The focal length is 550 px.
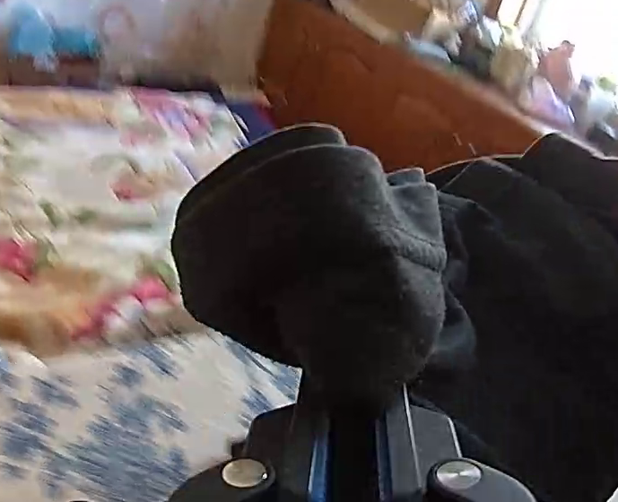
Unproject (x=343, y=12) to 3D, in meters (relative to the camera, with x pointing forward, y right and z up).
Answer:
(1.819, 0.109, 0.833)

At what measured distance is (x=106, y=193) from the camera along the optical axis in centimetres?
94.2

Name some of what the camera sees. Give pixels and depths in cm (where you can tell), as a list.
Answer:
- blue-flowered white cloth [27,437]: 25.1 cm
- wooden dresser [395,87]: 166.2 cm
- small black garment [511,293]

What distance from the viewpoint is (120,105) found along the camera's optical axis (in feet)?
4.03

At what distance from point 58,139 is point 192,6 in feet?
3.56

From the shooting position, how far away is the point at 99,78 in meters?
1.63

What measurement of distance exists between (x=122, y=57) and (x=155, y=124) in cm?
82.6

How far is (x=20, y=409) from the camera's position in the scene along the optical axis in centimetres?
26.3

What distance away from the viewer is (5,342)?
23.28 inches

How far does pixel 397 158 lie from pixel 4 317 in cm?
130.3

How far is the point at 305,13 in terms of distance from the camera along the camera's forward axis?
1952 mm

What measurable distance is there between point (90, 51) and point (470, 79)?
122.2 cm

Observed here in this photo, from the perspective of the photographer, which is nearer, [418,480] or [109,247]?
[418,480]

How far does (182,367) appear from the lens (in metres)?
0.33

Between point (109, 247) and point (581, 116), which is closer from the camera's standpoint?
point (109, 247)

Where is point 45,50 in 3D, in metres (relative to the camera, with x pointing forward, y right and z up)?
(1.574, -0.864, 0.634)

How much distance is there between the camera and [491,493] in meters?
0.07

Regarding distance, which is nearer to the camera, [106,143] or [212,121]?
[106,143]
